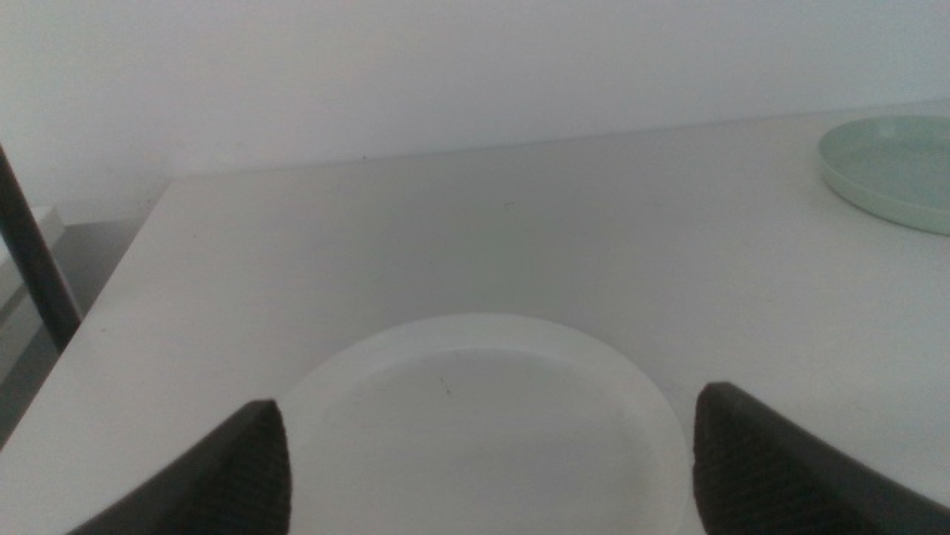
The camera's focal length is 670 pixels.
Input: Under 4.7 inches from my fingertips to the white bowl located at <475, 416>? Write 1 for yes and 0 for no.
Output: 0
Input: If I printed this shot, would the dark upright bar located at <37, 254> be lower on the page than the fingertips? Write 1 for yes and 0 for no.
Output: 0
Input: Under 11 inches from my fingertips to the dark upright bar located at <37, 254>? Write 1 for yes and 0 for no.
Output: 0
